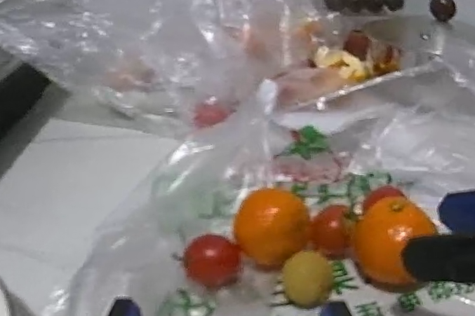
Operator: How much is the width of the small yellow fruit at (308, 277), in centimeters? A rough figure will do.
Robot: 2cm
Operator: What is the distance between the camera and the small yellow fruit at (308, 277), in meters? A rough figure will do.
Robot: 0.19m
